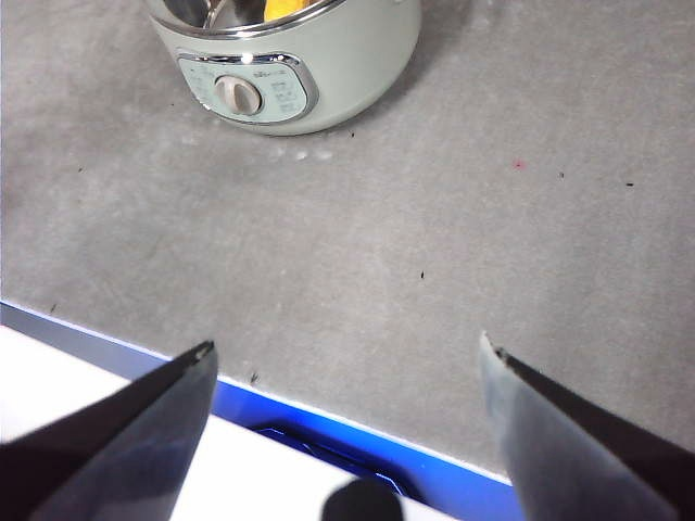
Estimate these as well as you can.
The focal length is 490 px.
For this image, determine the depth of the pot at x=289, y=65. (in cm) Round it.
Maybe 39 cm.

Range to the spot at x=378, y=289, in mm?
I'd estimate 407 mm.

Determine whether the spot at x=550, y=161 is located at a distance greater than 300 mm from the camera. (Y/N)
Y

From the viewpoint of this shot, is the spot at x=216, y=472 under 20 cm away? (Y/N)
N

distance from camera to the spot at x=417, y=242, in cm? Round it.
Close to 42 cm.

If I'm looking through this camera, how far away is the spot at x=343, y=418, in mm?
The camera is 370 mm from the spot at x=343, y=418.

